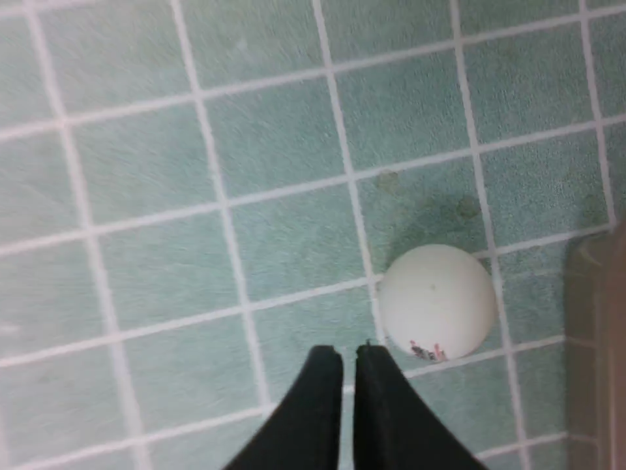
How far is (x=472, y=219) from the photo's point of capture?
216 millimetres

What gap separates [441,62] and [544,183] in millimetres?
59

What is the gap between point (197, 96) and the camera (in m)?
0.21

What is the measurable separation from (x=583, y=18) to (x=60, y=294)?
8.29 inches

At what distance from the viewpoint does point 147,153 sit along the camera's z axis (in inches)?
8.13

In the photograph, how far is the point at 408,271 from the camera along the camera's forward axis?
0.19m

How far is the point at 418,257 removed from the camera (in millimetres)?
193

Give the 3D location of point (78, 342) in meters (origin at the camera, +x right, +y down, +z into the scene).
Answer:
(-0.081, 0.037, 0.209)

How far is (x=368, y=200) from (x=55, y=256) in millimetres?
110

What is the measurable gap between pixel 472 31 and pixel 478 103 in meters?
0.03

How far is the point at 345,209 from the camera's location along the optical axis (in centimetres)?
21.3

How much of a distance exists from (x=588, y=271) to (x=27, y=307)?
20.3 cm

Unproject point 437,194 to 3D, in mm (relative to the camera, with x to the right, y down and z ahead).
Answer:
(46, -15, 214)

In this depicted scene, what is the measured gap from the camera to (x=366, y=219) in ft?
0.70

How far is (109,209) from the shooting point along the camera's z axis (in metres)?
0.21

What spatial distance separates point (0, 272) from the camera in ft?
0.68

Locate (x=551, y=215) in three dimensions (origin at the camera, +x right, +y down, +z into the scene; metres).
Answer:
(0.090, -0.007, 0.219)

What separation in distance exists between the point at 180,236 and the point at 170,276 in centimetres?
1.5
